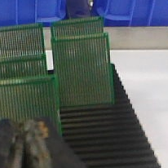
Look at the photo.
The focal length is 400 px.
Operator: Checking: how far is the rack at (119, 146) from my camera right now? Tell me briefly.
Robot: It's 14.5 in away.
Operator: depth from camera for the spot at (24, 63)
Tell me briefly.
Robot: It's about 14.9 in away.
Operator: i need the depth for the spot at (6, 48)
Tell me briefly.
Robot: Depth: 17.8 in.
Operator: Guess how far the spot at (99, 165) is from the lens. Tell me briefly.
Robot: Approximately 13.7 in.
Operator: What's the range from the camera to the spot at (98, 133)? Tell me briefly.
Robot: The spot at (98, 133) sits about 15.2 in away.
